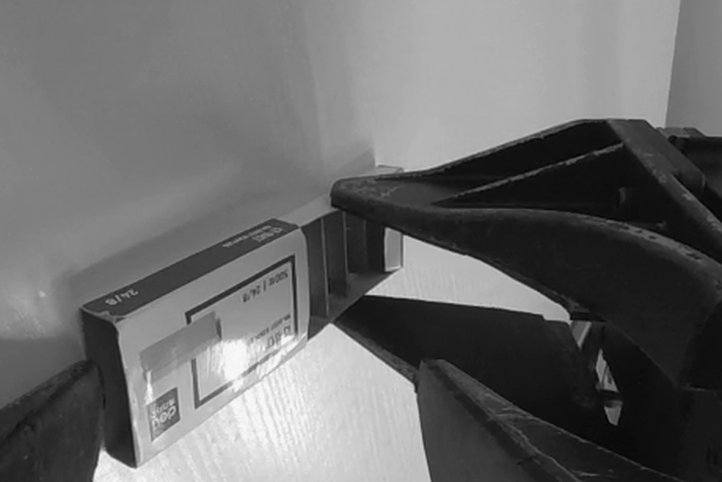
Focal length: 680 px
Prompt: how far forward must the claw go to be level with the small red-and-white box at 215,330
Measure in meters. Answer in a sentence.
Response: Measured along the approach axis, the fingertips are short of the small red-and-white box at 215,330 by 0.017 m.

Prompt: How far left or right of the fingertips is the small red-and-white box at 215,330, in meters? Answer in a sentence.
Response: The side-to-side move that centers the gripper on the small red-and-white box at 215,330 is 0.010 m to the left.

